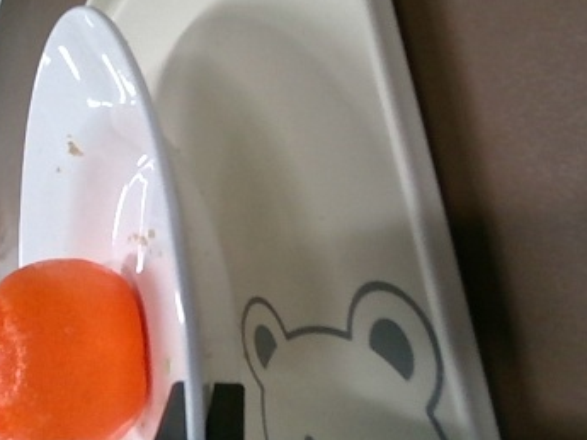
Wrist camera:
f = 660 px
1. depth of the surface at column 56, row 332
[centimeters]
22.0 centimeters
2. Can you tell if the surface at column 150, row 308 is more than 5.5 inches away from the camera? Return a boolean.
True
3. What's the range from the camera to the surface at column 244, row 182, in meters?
0.229 meters
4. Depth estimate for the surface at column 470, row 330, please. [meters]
0.145 meters
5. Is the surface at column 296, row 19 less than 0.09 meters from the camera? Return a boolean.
False
